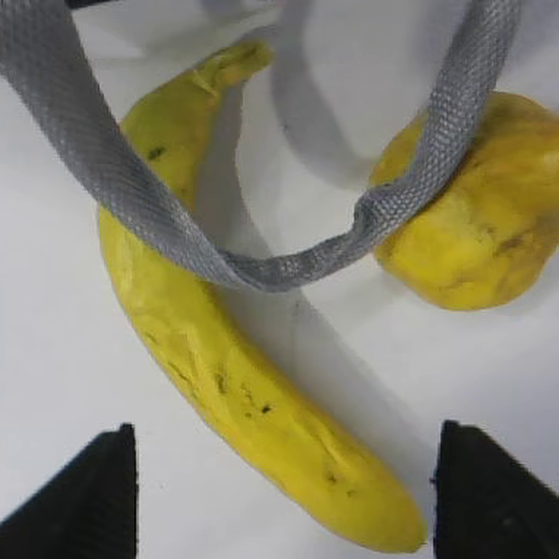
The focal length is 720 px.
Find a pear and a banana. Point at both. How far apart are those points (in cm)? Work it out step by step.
Pear: at (490, 211), depth ≈ 21.9 cm
Banana: at (237, 365), depth ≈ 23.7 cm
Difference in the image plane ≈ 9.2 cm
Depth difference = 23.7 − 21.9 = 1.8 cm
Total distance = √(difference in the image plane² + depth difference²) = √(9.2² + 1.8²) = 9.4 cm
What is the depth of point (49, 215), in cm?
27.6
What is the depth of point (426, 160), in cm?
22.3
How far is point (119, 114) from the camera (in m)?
0.273
